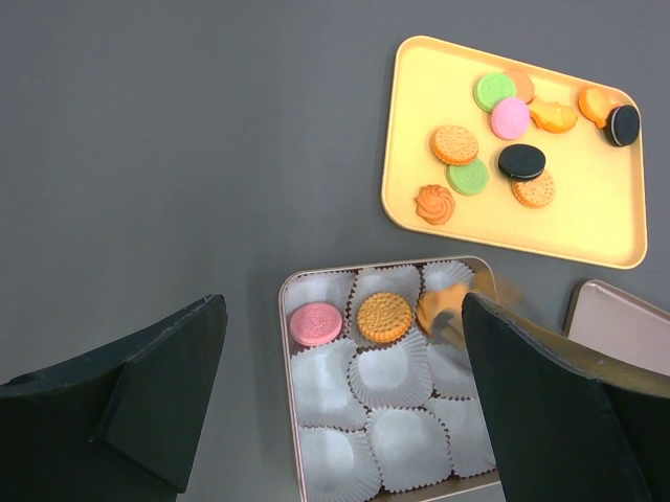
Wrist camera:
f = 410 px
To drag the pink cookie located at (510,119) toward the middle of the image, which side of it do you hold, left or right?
left
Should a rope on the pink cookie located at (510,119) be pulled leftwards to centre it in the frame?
yes
